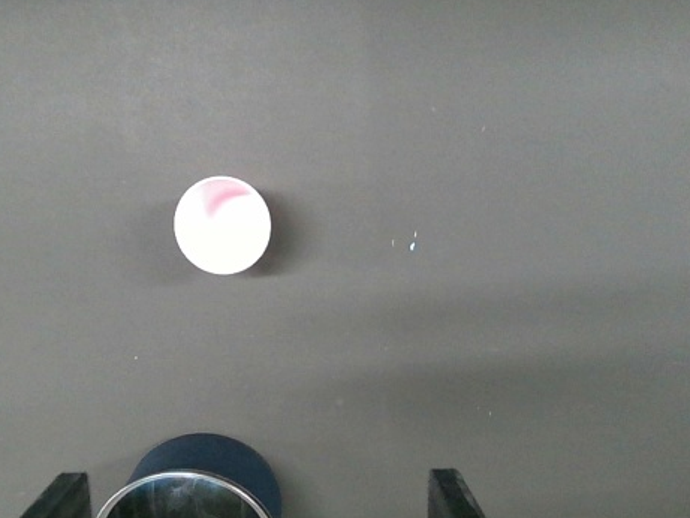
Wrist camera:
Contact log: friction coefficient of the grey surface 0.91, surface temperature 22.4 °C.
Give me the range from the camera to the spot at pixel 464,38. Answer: 51.7 centimeters
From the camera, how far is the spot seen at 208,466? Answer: 50.4 centimeters
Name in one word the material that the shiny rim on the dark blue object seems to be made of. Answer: Metal
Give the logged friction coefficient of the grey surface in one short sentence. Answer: The grey surface's logged friction coefficient is 0.91.
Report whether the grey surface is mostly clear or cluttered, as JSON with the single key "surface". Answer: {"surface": "mostly clear"}
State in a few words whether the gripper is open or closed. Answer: The gripper is open.
